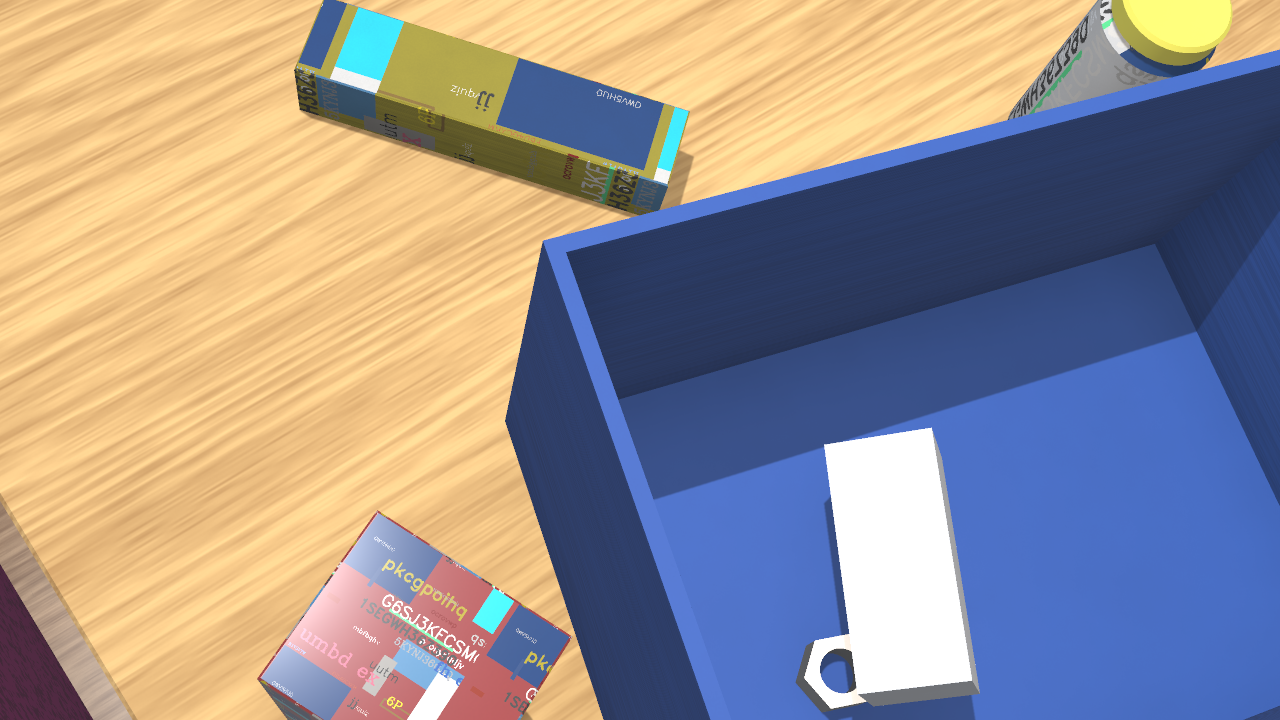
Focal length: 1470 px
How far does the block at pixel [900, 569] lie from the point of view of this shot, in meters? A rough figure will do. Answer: 0.65 m
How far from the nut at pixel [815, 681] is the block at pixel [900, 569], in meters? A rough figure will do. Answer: 0.08 m
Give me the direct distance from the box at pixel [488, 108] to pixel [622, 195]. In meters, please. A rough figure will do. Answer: 0.08 m
